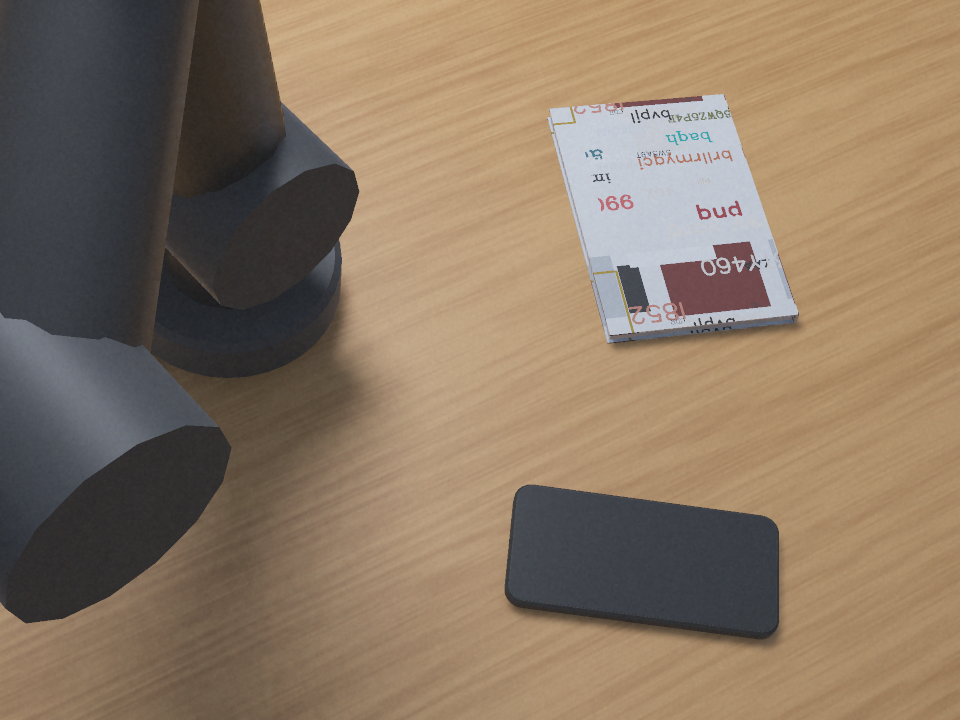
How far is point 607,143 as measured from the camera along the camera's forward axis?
1.019m

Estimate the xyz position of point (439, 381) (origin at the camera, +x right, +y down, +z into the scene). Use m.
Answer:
(-0.024, 0.013, 0.927)

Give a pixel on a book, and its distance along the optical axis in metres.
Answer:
[669,218], 0.993 metres

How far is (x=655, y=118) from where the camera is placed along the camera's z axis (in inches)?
40.71

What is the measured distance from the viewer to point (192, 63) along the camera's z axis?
70.4 cm

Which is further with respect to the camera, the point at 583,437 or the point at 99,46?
the point at 583,437

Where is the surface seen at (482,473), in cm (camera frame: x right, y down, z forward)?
(0.1, 6.4, 89.8)

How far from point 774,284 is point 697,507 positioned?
0.539 ft

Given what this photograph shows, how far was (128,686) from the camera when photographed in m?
0.815

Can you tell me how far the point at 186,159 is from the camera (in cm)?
77.2

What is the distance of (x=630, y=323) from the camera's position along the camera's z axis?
37.37 inches

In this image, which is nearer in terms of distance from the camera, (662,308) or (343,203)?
(343,203)

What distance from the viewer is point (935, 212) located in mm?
1029

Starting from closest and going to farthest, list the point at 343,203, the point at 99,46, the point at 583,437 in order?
the point at 99,46 < the point at 343,203 < the point at 583,437

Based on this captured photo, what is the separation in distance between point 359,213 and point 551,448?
0.197 m

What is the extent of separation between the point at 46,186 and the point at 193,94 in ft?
0.559

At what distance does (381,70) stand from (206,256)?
28.5 cm

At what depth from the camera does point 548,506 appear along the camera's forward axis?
0.882 m
